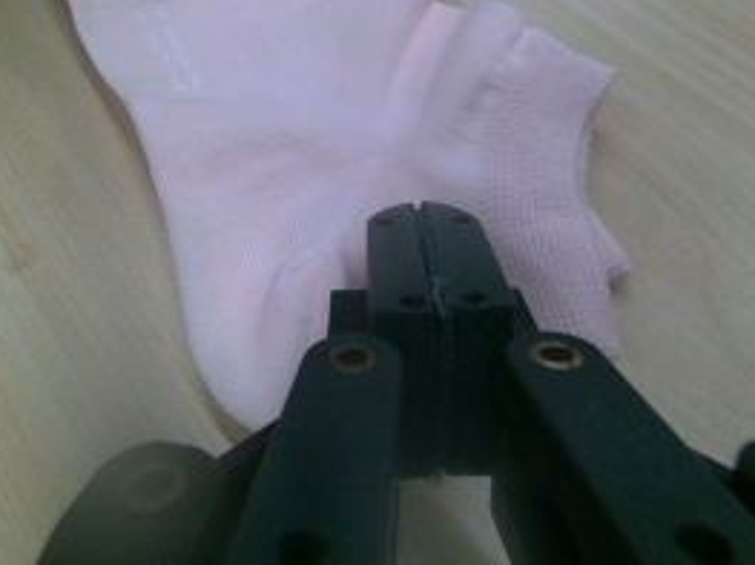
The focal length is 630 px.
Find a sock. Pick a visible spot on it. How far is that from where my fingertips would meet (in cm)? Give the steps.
Where the fingertips would meet: pixel (412, 256), depth ≈ 11.2 cm
Sock: pixel (331, 98), depth ≈ 13.0 cm
Forward = object depth - fingertip depth = 13.0 - 11.2 = 1.8 cm
Right of the fingertips ≈ -1.5 cm
Down from the fingertips ≈ -3.2 cm
Straight-line distance = √(forward² + right² + down²) = √(1.8² + (-1.5)² + (-3.2)²) = 4.0 cm
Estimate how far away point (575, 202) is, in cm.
10.5
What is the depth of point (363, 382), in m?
0.064
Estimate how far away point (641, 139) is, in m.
0.140
